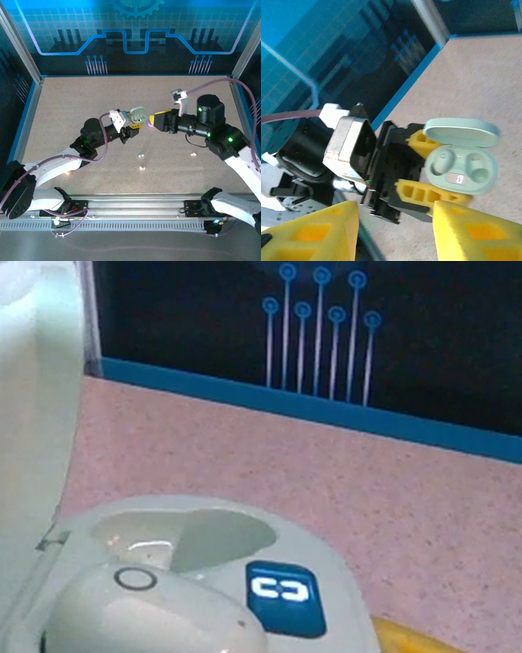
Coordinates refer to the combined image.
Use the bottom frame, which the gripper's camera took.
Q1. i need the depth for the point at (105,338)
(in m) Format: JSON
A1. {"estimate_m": 0.853}

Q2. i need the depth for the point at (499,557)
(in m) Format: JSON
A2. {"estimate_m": 0.527}

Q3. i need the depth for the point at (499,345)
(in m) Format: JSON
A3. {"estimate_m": 0.662}

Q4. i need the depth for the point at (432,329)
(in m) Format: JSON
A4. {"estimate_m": 0.680}

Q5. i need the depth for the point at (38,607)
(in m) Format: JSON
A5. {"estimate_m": 0.069}

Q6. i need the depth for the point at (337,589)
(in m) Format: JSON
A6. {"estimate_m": 0.080}

